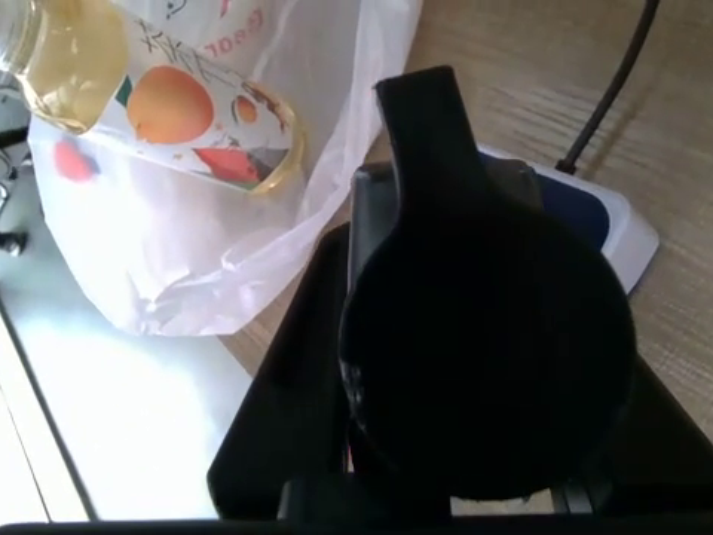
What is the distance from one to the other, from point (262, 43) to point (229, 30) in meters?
0.023

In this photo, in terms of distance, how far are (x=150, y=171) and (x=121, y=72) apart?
0.082 metres

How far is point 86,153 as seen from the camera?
29.8 centimetres

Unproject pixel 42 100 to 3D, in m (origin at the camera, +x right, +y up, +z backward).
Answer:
(-0.144, 0.077, -0.231)

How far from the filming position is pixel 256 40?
1.087ft

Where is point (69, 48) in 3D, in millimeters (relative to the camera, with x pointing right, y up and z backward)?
(-129, 99, -225)

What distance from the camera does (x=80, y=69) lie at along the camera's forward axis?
0.229 m

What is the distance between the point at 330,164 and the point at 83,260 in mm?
162

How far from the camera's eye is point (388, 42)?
0.793 ft

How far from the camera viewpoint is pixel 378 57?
24.3 cm

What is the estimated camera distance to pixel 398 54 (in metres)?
0.242

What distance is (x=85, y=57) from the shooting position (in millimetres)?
228

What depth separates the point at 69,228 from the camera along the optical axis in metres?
0.294

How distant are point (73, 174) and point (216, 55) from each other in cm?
12.2

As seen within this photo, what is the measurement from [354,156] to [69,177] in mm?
175

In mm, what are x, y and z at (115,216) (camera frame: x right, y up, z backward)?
(-144, 31, -298)

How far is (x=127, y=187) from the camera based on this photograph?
0.994ft
